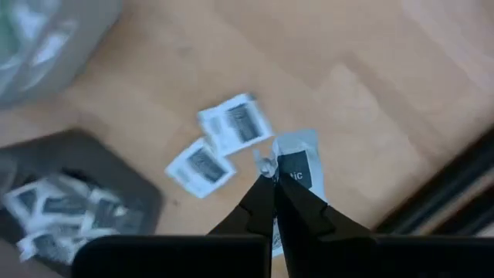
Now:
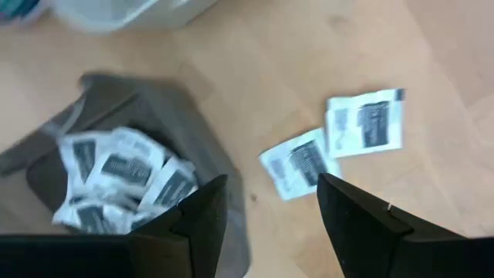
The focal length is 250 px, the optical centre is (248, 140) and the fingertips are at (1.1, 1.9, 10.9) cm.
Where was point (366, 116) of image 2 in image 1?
[232, 118]
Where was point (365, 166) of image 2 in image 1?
[251, 156]
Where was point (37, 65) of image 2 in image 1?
out of view
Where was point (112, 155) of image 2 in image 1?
[47, 199]
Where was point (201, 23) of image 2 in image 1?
[83, 77]
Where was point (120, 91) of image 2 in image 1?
[39, 149]
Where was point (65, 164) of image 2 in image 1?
[14, 214]
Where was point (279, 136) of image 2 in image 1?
[175, 149]
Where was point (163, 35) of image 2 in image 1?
[55, 95]
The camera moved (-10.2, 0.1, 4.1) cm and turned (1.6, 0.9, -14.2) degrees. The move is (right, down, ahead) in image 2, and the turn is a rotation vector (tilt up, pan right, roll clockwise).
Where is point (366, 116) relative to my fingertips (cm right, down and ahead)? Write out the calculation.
Same point in image 1: (232, 118)
Lens distortion: small
With the camera's turn undone = (232, 118) rotated by (-1.6, -0.9, 14.2) degrees = (233, 121)
Disparity in x = 233 − 366 = -133 px
Pixels from centre = 233 − 248 = -15 px
Depth = (focal length × move right − pixels from centre × move ahead) / disparity = (250 × (-10.2) − (-15) × 4.1) / (-133) = (-2550 − (-61.5)) / (-133) = -2488.5 / (-133) = 18.7 cm
Right of the camera = (x − centre x) × depth / focal length = (366 − 248) × 18.7 / 250 = 8.8 cm
Down from the camera = (y − centre y) × depth / focal length = (116 − 140) × 18.7 / 250 = -1.8 cm
From the fingertips = (right, down, depth) − fingertips = (8.8, -1.8, 18.7) − (1.1, 1.9, 10.9) = (7.7, -3.7, 7.8) cm
Between the fingers? no
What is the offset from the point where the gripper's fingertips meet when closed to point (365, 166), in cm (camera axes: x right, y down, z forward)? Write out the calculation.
Same point in image 1: (251, 156)
Lens distortion: small
With the camera's turn undone = (251, 156) rotated by (-1.6, -0.9, 14.2) degrees = (242, 163)
Disparity in x = 242 − 365 = -123 px
Pixels from centre = 242 − 248 = -6 px
Depth = (focal length × move right − pixels from centre × move ahead) / disparity = (250 × (-10.2) − (-6) × 4.1) / (-123) = (-2550 − (-24.6)) / (-123) = -2525.4 / (-123) = 20.5 cm
Right of the camera = (x − centre x) × depth / focal length = (365 − 248) × 20.5 / 250 = 9.6 cm
Down from the camera = (y − centre y) × depth / focal length = (166 − 140) × 20.5 / 250 = 2.1 cm
From the fingertips = (right, down, depth) − fingertips = (9.6, 2.1, 20.5) − (1.1, 1.9, 10.9) = (8.5, 0.2, 9.6) cm
Between the fingers? no
